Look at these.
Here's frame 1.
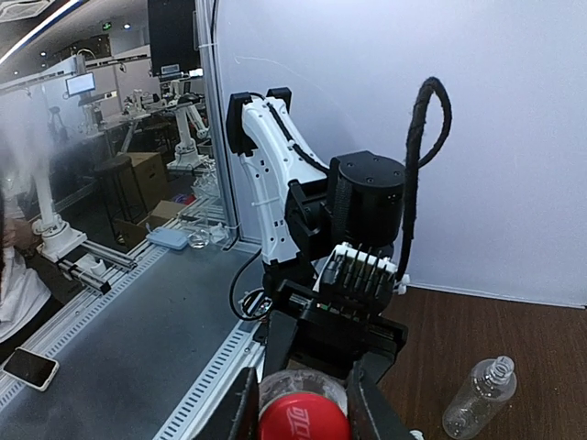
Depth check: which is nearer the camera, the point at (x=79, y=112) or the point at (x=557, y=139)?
the point at (x=557, y=139)

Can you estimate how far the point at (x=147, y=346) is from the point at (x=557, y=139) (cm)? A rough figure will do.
around 91 centimeters

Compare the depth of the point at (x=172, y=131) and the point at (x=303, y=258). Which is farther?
the point at (x=172, y=131)

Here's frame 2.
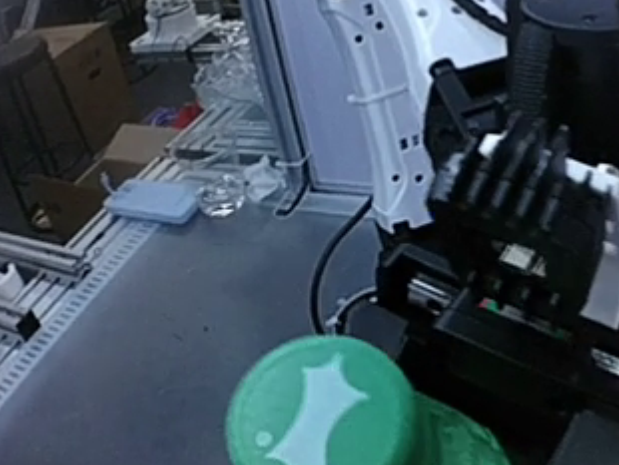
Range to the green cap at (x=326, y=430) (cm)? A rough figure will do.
around 10 centimeters

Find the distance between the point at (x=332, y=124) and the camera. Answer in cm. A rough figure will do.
around 80 centimeters

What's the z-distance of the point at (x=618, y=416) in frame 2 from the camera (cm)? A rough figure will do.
around 16 centimeters

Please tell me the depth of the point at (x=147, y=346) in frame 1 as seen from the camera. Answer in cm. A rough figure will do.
around 54 centimeters

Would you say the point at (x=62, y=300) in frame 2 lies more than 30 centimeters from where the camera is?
yes

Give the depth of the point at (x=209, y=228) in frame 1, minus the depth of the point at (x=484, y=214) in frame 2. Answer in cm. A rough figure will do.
75 centimeters

